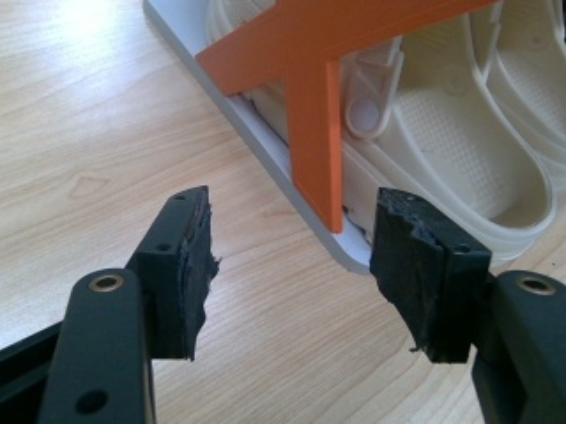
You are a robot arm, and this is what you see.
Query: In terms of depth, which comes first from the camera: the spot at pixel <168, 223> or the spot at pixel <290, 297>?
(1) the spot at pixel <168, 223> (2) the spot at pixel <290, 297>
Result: 1
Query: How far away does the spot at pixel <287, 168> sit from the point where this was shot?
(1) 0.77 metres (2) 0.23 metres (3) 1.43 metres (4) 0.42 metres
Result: 2
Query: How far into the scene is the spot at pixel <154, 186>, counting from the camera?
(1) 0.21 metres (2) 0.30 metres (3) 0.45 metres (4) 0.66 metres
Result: 1
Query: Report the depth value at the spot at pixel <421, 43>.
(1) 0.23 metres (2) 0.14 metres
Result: 1
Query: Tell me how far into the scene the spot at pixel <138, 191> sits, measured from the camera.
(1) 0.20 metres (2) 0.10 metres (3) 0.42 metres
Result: 1
